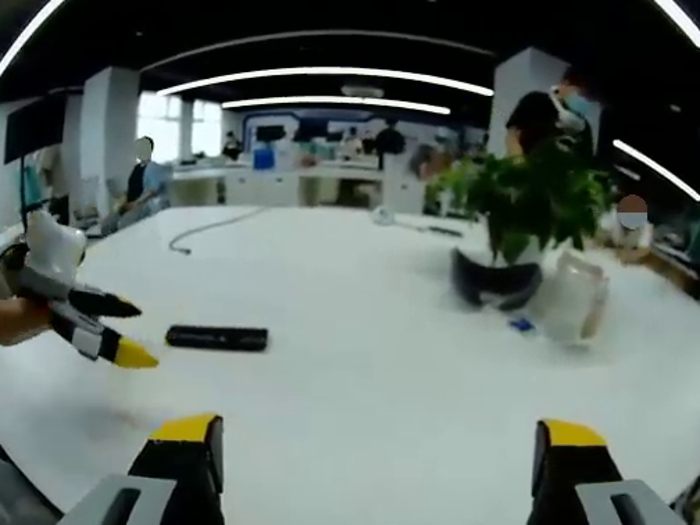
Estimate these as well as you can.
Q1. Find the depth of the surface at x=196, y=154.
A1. 5.17 m.

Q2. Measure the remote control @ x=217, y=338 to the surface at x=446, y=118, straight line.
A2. That's roughly 5.55 m.

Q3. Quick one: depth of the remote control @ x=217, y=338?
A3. The depth is 0.35 m.

